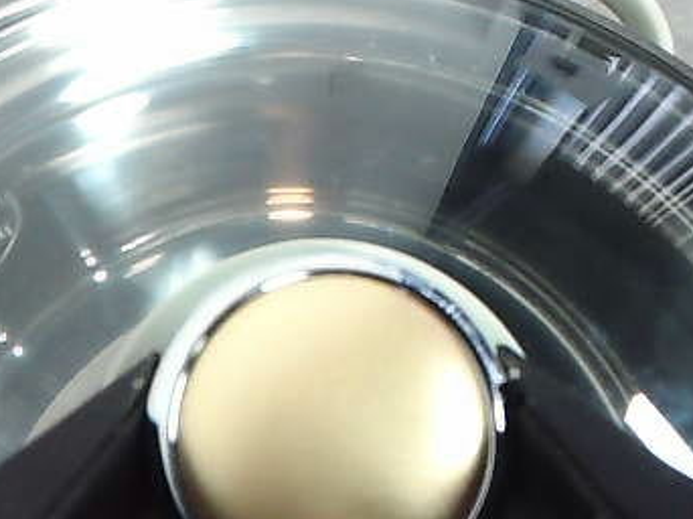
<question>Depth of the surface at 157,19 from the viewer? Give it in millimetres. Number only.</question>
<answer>205</answer>
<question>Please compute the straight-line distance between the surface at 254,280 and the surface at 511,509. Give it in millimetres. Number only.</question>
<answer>42</answer>
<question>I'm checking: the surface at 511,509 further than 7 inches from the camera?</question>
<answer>No</answer>
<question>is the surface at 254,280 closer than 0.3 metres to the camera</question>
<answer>Yes</answer>
